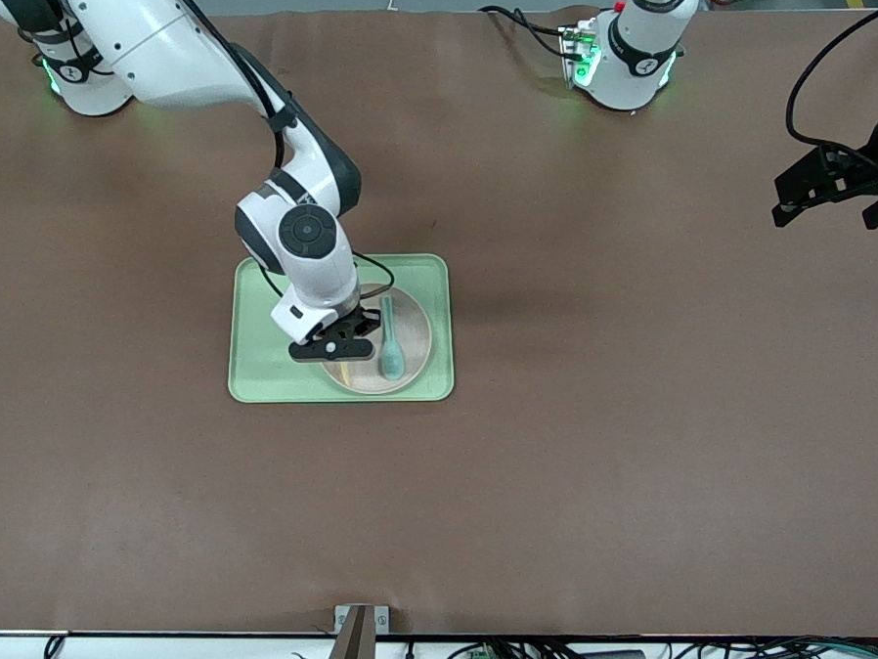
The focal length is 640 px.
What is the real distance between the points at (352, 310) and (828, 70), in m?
1.16
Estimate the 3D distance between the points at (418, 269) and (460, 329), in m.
0.14
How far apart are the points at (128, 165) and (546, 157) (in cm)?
81.6
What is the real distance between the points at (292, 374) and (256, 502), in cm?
21.5
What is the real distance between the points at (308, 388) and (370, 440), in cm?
13.6
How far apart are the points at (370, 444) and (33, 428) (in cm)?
56.5
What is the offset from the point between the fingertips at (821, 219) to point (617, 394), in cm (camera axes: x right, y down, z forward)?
-3.0, 23.5, 43.3
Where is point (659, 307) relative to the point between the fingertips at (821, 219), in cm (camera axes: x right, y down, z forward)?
6.6, 8.9, 48.6
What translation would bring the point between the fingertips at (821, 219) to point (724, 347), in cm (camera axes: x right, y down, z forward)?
16.4, 15.8, 45.9
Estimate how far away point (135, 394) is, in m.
1.10
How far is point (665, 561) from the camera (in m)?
0.99
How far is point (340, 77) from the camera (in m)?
1.32
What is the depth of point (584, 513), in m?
1.02
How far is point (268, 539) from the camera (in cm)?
101.3
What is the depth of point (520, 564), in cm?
99.2
